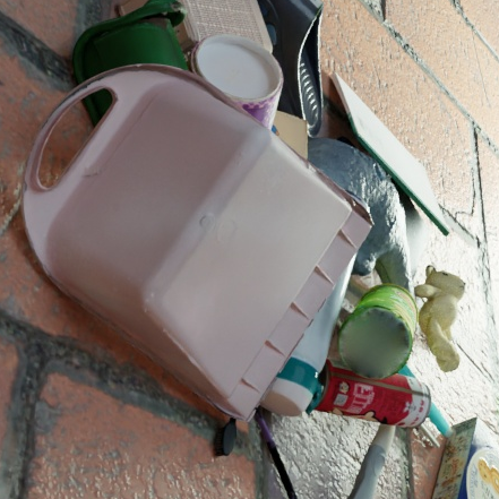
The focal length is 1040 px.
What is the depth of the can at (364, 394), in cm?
104.9
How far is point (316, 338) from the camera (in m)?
0.962
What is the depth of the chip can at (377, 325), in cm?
106.9
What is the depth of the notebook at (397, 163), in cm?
133.1
